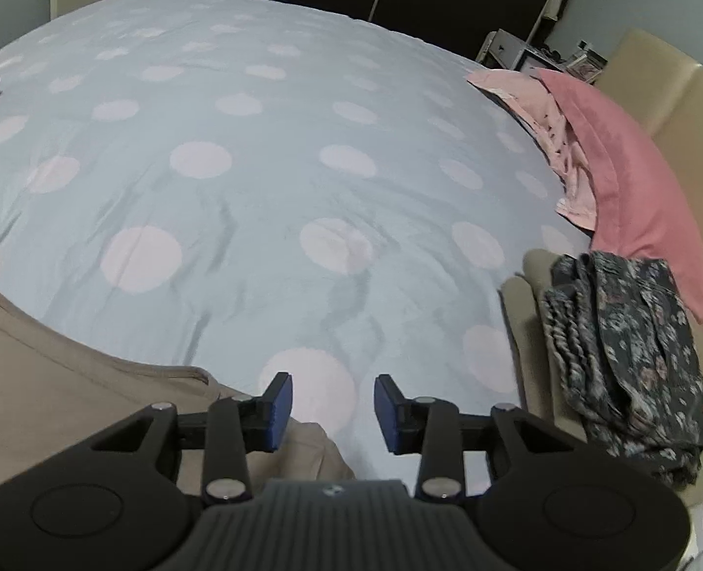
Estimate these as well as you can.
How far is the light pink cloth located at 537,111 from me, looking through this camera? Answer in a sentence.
The distance between the lens and the light pink cloth located at 537,111 is 76.9 cm.

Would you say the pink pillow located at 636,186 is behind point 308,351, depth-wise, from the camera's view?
yes

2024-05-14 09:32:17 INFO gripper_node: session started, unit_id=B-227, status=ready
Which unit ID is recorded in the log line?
B-227

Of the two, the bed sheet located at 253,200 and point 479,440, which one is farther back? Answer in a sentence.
Of the bed sheet located at 253,200 and point 479,440, the more distant from the viewpoint is the bed sheet located at 253,200.

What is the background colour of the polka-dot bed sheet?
The background of the bed sheet is light blue.

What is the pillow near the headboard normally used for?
It is normally used to support the head while a person rests or sleeps.

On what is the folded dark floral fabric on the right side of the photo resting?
On folded tan fabric

